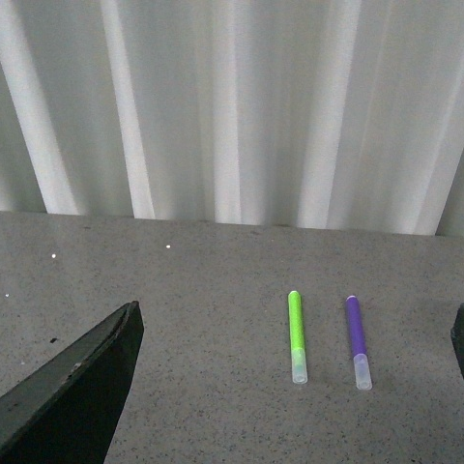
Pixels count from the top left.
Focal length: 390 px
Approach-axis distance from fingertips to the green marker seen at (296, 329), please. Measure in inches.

10.3in

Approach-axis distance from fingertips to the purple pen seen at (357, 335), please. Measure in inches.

10.0in

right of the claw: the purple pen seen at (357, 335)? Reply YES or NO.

YES

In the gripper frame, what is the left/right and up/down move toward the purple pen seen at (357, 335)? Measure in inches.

right by 4.2in / down by 10.0in

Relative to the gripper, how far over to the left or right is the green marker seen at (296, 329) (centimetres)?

right by 3.6cm

